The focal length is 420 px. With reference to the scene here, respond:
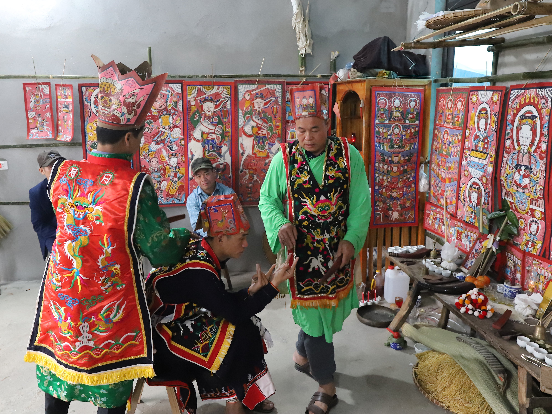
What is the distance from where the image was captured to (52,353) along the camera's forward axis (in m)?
1.87

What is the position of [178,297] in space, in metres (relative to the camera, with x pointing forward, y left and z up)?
(2.04, 0.47, -0.43)

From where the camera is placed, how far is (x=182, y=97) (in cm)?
461

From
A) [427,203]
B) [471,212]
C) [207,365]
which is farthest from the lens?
[427,203]

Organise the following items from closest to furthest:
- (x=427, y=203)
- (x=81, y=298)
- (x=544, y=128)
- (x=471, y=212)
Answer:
(x=81, y=298), (x=544, y=128), (x=471, y=212), (x=427, y=203)

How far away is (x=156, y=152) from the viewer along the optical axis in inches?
184

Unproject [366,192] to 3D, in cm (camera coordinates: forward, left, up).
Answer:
(251, -54, 9)

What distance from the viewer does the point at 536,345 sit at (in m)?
2.10

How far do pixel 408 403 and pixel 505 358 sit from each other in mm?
648

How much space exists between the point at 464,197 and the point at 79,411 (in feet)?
10.1

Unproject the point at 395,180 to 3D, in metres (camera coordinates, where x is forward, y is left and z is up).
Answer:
(4.00, -1.14, 0.26)

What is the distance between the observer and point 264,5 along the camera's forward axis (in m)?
4.57

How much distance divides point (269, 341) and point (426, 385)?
3.81 ft

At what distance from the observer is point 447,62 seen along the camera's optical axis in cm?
388

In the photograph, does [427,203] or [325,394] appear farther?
[427,203]

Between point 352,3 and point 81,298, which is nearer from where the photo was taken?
point 81,298

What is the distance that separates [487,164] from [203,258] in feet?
7.02

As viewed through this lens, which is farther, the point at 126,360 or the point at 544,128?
the point at 544,128

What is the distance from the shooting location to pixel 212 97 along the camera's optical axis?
4.65m

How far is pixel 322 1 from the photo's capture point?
181 inches

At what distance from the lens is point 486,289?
9.11 feet

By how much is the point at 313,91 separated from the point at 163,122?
8.79ft

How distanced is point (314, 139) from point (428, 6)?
2.67 metres
